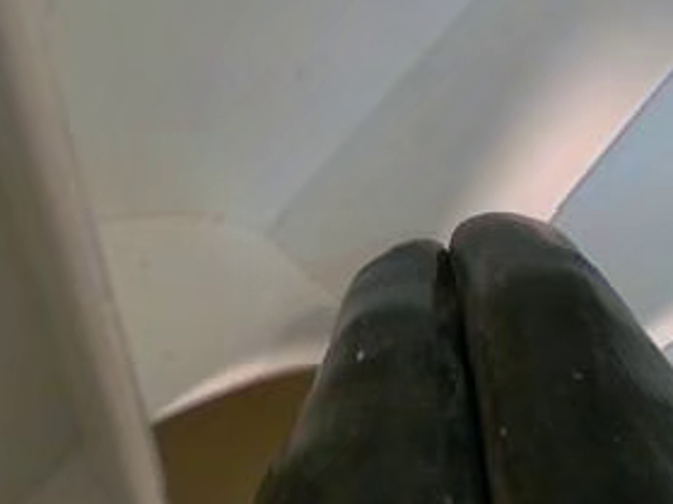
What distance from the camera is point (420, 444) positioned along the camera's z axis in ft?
0.212

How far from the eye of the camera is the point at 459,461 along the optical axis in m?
0.064

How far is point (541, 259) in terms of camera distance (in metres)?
0.081

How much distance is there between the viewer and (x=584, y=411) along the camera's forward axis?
0.211 feet

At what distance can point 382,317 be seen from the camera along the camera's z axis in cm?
7.9

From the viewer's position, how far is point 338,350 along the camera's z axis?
0.257 feet

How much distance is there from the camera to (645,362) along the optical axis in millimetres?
72

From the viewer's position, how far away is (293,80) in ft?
0.410
